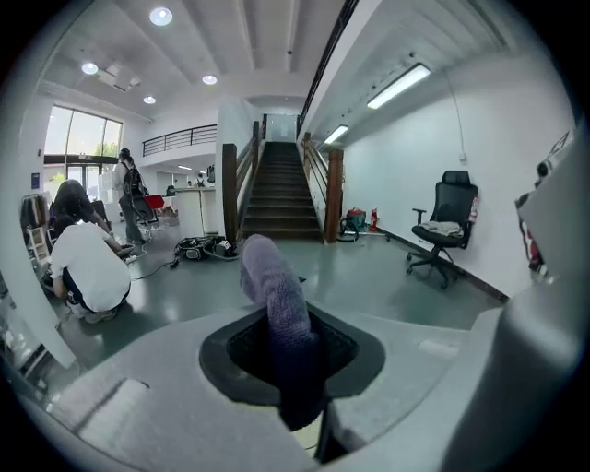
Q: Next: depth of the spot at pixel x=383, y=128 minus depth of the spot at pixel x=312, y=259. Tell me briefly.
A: The spot at pixel x=383, y=128 is 0.64 m farther back.
